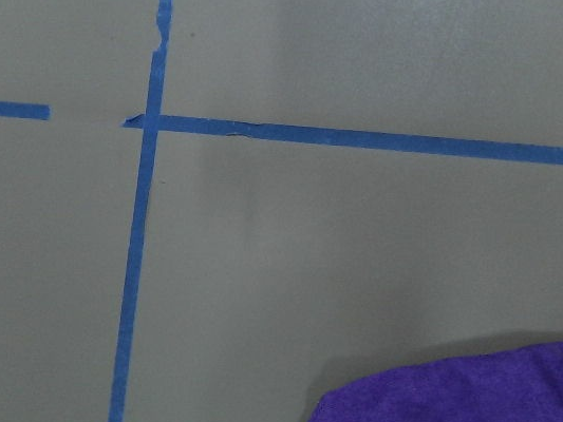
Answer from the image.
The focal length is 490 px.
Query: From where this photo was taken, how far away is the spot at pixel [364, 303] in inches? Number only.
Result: 11.2
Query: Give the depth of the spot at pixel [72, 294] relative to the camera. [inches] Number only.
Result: 12.4
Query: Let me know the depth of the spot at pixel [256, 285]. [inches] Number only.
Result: 11.6
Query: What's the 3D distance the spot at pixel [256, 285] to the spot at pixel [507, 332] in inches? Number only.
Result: 5.7
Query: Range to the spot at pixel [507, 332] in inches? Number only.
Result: 10.6
